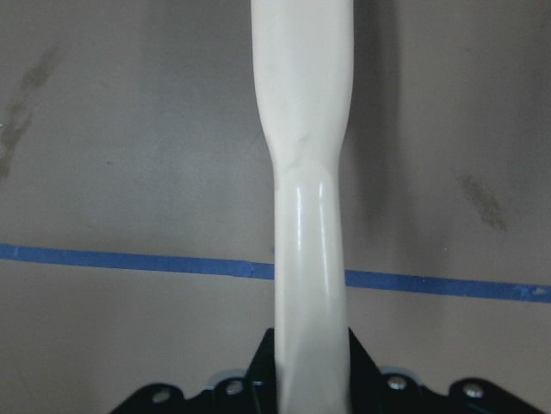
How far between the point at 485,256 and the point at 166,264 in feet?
0.595

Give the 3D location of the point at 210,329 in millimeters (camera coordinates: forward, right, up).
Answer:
(245, -41, -74)

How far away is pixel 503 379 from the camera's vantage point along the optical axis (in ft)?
0.755

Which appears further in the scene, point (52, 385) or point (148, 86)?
point (52, 385)

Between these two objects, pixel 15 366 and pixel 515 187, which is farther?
pixel 15 366

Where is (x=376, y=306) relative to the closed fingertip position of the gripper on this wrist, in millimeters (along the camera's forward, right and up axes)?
(70, 45, 0)

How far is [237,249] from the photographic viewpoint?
0.233 m

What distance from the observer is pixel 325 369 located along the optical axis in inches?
5.15

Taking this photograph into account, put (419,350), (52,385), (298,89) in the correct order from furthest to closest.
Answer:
(52,385) > (419,350) > (298,89)

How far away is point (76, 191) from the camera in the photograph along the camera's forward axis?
0.781 feet

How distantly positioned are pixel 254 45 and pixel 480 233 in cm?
15.6

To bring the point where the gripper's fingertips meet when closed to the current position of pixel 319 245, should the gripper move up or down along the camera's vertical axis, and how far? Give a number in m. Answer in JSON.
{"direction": "up", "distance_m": 0.045}

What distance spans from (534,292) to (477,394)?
0.481 ft

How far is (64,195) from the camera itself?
240 mm

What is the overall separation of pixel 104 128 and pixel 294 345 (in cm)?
16.9

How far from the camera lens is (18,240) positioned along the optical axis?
249mm

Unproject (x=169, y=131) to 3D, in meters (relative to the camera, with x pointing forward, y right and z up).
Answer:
(0.225, -0.061, 0.042)

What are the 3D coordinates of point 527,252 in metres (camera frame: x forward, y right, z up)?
(0.216, 0.135, -0.024)

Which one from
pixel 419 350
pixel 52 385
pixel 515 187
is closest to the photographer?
pixel 515 187

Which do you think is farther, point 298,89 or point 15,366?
point 15,366

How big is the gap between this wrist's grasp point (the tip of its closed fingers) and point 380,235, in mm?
88

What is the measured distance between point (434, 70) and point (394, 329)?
0.143m

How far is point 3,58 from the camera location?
22.8cm

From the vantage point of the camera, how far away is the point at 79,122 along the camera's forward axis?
0.230 metres

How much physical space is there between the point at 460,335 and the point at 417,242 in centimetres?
6.0

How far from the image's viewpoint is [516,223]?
213mm

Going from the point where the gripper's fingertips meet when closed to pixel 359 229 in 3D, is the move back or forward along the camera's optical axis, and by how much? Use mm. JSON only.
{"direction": "forward", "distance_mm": 63}
